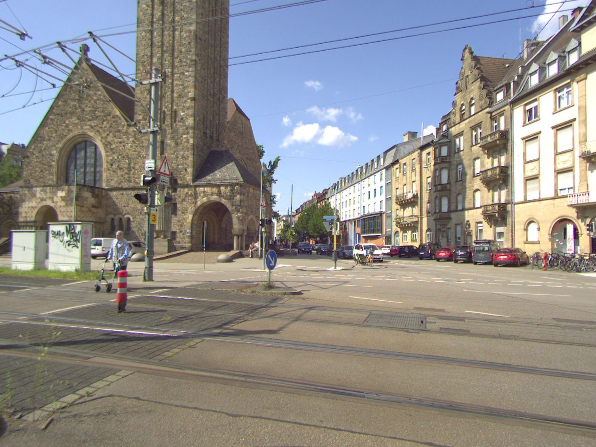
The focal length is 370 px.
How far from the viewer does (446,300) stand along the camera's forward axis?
9.27 meters

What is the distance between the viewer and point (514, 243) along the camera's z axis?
1426 inches

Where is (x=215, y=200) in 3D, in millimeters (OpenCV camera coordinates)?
(-8506, -2217, 37668)

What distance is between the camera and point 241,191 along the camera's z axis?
3407 centimetres

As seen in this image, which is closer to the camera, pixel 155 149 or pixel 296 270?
pixel 296 270

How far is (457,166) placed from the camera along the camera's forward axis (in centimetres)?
4664

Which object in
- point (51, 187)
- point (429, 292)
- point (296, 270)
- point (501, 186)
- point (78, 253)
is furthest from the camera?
point (501, 186)

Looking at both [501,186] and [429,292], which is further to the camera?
[501,186]

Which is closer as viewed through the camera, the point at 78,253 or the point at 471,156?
the point at 78,253

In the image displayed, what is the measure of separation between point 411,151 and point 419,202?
27.1ft

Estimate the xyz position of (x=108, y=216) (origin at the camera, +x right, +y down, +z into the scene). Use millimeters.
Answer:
(-19977, -723, 38353)

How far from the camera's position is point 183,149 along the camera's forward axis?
35853 mm

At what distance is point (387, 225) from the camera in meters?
69.0

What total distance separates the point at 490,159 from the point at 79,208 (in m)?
42.7

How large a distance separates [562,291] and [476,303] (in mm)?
5233

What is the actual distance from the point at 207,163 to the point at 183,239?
25.5 ft

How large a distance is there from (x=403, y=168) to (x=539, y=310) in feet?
182

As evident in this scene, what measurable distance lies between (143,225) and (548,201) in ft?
124

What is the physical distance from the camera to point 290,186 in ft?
137

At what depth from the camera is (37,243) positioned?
1658cm

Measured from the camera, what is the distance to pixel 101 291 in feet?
32.1

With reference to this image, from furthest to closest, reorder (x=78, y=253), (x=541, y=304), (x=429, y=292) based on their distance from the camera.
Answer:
1. (x=78, y=253)
2. (x=429, y=292)
3. (x=541, y=304)

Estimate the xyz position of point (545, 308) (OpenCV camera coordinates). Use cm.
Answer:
(552, 182, 823)
